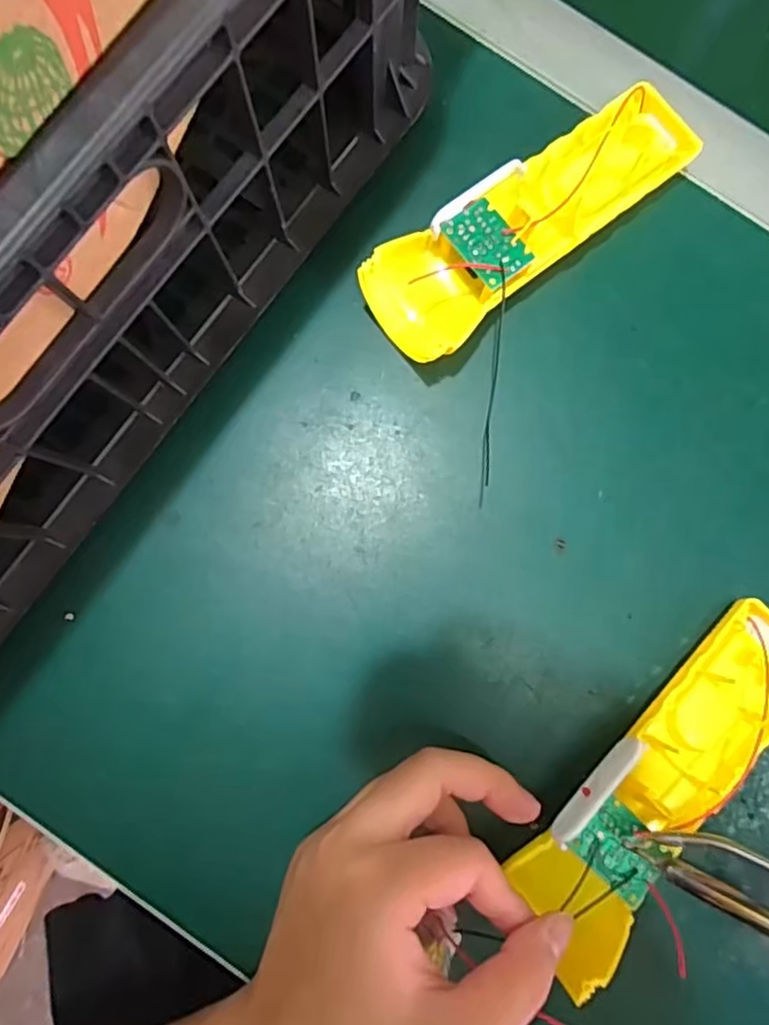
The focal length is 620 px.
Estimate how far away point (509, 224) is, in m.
0.262
